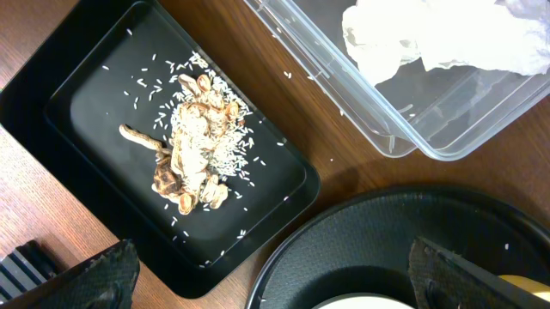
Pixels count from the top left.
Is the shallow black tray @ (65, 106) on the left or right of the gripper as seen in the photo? Going by the photo, left.
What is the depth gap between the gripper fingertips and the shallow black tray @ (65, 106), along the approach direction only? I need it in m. Estimated 0.213 metres.
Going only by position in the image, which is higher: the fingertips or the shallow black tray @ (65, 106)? The shallow black tray @ (65, 106) is higher in the image.
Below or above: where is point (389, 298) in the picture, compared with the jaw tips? In the picture, point (389, 298) is below the jaw tips.
